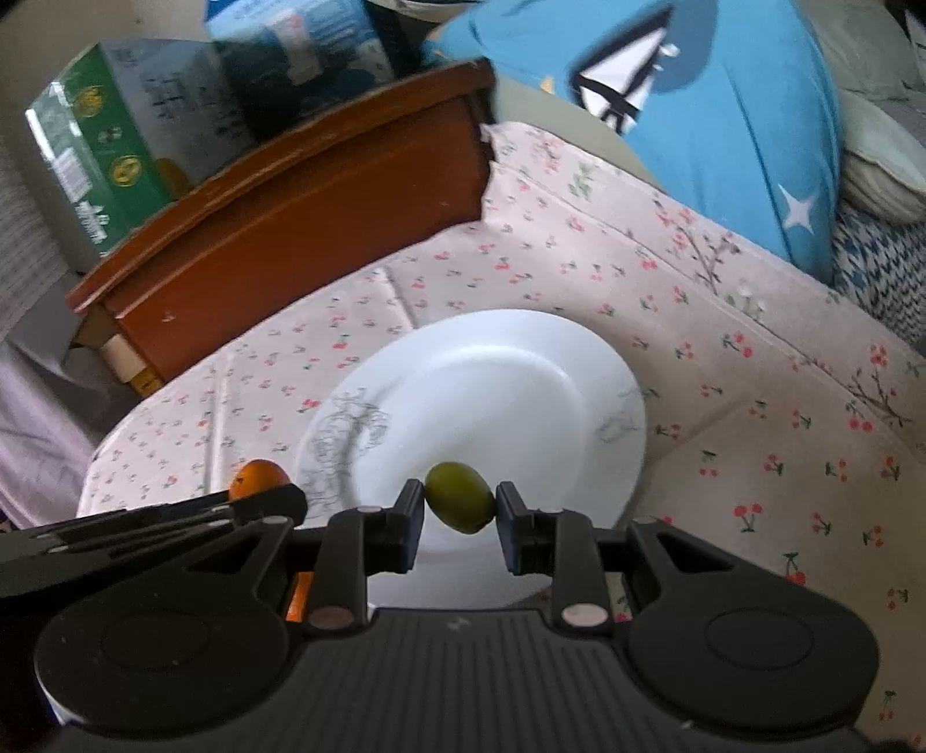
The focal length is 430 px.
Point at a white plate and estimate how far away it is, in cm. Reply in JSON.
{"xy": [525, 398], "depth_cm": 25.0}
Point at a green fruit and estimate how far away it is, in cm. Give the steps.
Pixel: (458, 495)
Endpoints: (436, 515), (481, 478)
Size in pixels = sqrt((481 - 436)**2 + (515 - 478)**2) = 58 px
Actual size ~ 1.9 cm
Distance from the camera = focal length * actual size / size in pixels = 430 * 1.9 / 58 = 14.1 cm
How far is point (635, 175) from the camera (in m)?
0.212
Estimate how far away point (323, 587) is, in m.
0.064
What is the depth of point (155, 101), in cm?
28.0
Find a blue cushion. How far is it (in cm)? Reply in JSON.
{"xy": [721, 92], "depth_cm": 12.5}
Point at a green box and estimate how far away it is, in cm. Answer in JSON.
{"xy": [136, 121], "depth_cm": 25.1}
